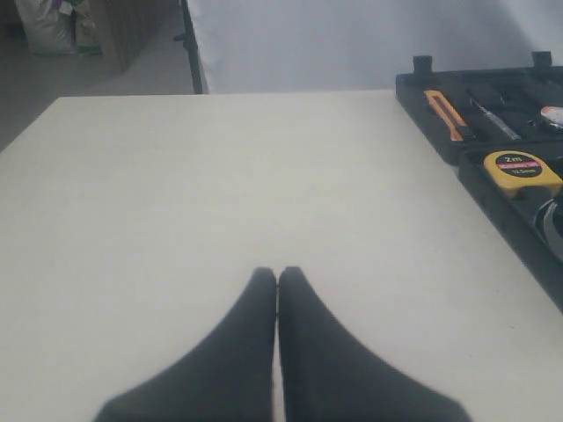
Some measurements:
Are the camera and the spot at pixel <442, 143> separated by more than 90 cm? Nope.
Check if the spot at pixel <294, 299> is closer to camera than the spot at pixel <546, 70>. Yep.
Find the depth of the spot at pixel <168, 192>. 45.6 cm.
